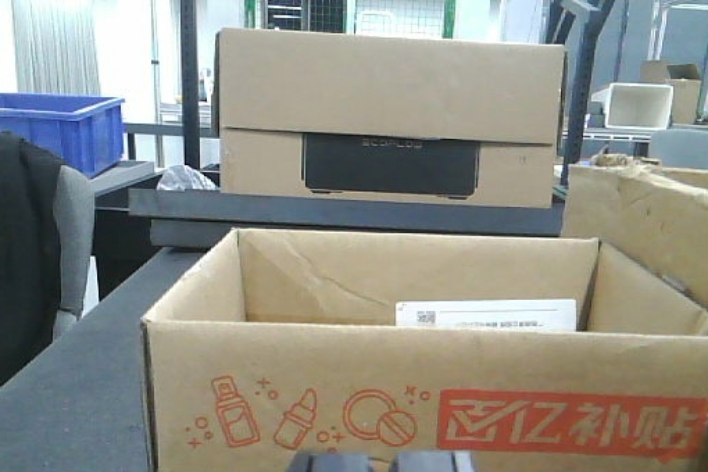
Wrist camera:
**From the image, estimate how long the black label really is. Answer in metres. Just the number.**
0.26

**Does the width of the black label exceed 0.05 m? Return a boolean.**
true

**Farther one, the blue bin or the black label?**
blue bin

